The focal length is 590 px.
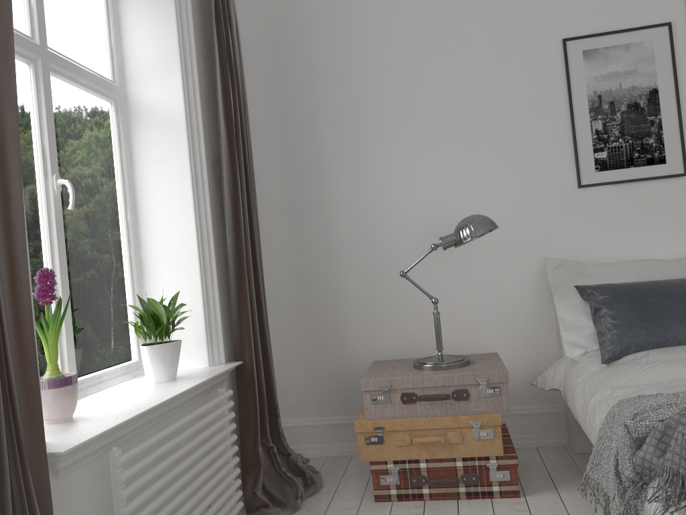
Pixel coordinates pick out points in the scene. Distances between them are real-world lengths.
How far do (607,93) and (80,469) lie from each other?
3001 mm

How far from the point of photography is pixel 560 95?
3214 millimetres

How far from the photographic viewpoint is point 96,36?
263cm

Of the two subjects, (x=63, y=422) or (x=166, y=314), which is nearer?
(x=63, y=422)

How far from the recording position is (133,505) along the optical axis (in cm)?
170

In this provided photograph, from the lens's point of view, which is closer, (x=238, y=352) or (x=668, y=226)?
(x=238, y=352)

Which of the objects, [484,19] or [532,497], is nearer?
[532,497]

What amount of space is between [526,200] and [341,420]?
1610 mm

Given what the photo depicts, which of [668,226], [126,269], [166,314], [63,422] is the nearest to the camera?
[63,422]

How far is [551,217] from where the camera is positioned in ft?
10.6

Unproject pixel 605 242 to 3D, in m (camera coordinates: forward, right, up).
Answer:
(3.17, 1.40, 0.08)

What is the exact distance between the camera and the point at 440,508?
99.9 inches

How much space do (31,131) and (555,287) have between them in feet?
7.97

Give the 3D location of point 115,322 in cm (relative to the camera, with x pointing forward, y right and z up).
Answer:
(255, -98, -28)

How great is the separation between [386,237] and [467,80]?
978mm

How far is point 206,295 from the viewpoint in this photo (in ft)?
8.84

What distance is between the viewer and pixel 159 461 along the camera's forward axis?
6.85ft

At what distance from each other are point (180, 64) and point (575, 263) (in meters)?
2.17

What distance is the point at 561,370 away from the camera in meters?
2.92

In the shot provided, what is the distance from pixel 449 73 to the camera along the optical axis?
3315 millimetres

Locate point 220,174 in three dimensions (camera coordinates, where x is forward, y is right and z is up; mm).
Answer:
(2960, -612, 416)

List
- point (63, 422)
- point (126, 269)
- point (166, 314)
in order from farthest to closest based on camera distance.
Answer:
1. point (126, 269)
2. point (166, 314)
3. point (63, 422)

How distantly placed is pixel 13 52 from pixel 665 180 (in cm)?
301
